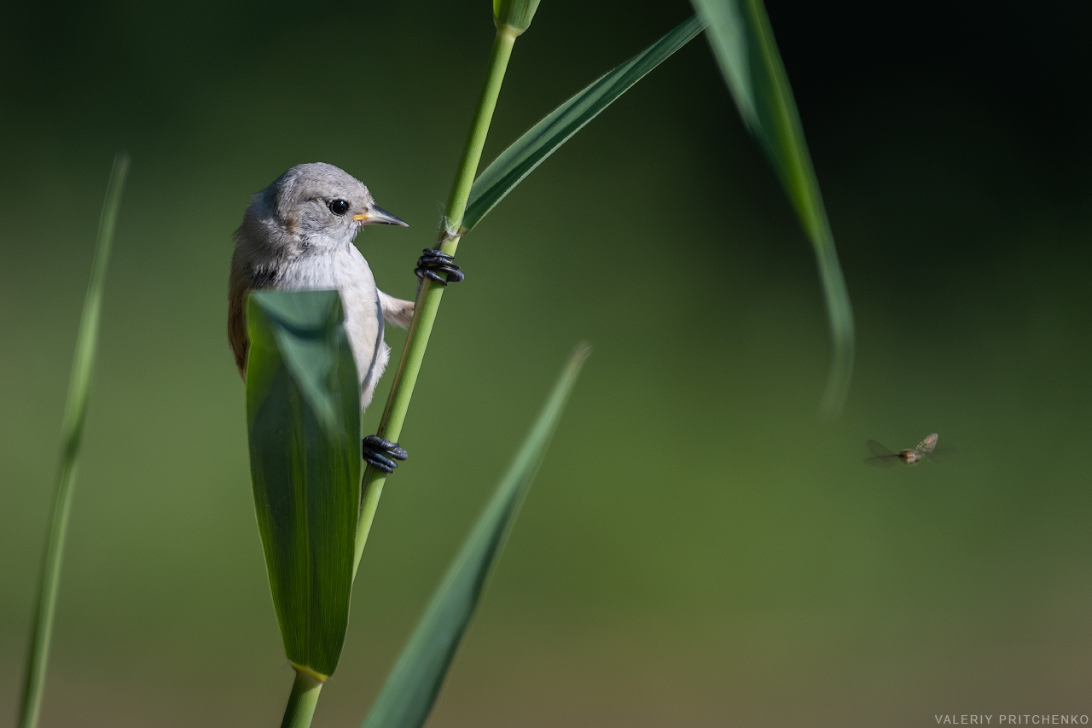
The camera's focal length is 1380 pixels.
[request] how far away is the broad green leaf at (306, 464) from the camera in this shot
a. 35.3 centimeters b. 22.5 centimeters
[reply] b
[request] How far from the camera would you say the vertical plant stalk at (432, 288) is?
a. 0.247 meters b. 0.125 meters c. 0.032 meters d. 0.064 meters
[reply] a
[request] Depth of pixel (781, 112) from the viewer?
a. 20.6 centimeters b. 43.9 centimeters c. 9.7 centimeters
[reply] a
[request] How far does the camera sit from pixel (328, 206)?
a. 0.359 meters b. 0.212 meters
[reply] a
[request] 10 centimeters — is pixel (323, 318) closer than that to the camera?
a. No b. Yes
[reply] a
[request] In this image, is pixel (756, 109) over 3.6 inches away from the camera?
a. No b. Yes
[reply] b
